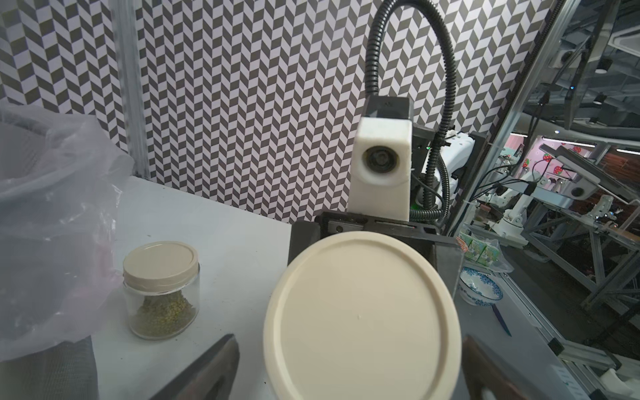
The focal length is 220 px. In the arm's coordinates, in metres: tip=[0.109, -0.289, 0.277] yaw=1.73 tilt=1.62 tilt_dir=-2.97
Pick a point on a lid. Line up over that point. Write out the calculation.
Lid: pixel (363, 325)
Spot straight below the gripper: (335, 337)
Error right in the image ≈ 0.007 m
Error up in the image ≈ -0.004 m
Image right, in the arm's axes = (cos(yaw), sin(yaw)) = (cos(1.73), sin(1.73)) = (-0.159, 0.987)
Image up, in the arm's axes = (-sin(yaw), cos(yaw)) = (-0.987, -0.159)
Move = error right × image right + error up × image up = 0.007 × (-0.159, 0.987) + (-0.004) × (-0.987, -0.159) = (0.003, 0.008) m
Goal = tip + move = (0.109, -0.289) + (0.003, 0.008) = (0.112, -0.281) m
Distance to move = √(0.003² + 0.008²) = 0.009 m
Lined up before the move (within 0.02 m)? 0.009 < 0.02, so yes
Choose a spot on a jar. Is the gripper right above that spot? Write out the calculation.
Jar: pixel (161, 272)
Spot straight below the gripper: (335, 337)
Error right in the image ≈ -0.188 m
Error up in the image ≈ 0.158 m
Image right, in the arm's axes = (cos(yaw), sin(yaw)) = (cos(1.73), sin(1.73)) = (-0.159, 0.987)
Image up, in the arm's axes = (-sin(yaw), cos(yaw)) = (-0.987, -0.159)
Move = error right × image right + error up × image up = -0.188 × (-0.159, 0.987) + 0.158 × (-0.987, -0.159) = (-0.126, -0.211) m
Goal = tip + move = (0.109, -0.289) + (-0.126, -0.211) = (-0.017, -0.500) m
Distance to move = √((-0.126)² + (-0.211)²) = 0.246 m
Lined up (within 0.02 m)? 0.246 ≥ 0.02, so no
